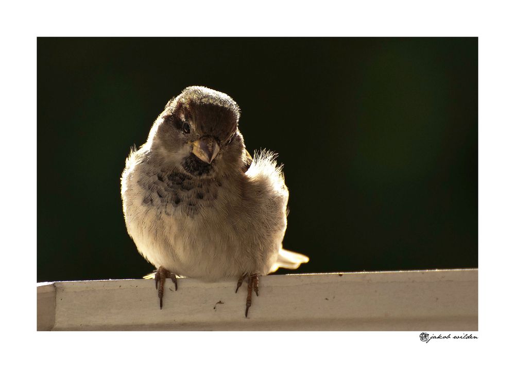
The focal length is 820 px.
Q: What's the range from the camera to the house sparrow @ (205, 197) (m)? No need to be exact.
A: approximately 0.34m
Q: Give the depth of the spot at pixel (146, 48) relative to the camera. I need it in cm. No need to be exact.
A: approximately 45cm
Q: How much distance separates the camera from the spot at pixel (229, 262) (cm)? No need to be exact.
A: approximately 35cm
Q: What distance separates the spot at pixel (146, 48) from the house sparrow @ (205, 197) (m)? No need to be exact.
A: approximately 0.14m
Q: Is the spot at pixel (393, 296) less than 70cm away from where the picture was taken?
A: yes
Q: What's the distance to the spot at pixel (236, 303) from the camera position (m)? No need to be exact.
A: approximately 0.31m
